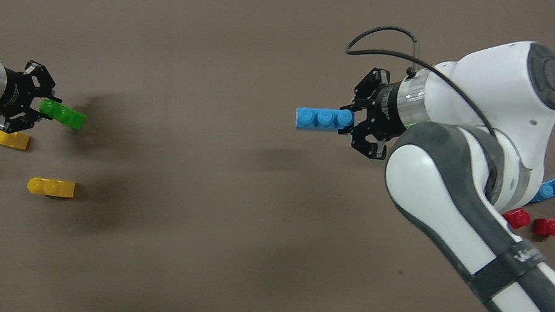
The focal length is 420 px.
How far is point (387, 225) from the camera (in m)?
0.845
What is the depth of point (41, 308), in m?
0.818
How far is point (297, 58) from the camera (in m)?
0.885
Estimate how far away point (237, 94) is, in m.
0.879
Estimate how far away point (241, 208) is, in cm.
84.6
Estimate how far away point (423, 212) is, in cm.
40.0
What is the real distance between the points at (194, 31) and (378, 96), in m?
0.498
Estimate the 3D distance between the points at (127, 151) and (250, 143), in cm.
24.6
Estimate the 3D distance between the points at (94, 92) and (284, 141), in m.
0.408
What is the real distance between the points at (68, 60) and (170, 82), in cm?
22.0
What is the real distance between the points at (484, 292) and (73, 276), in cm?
79.7
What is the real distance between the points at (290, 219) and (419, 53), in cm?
43.6
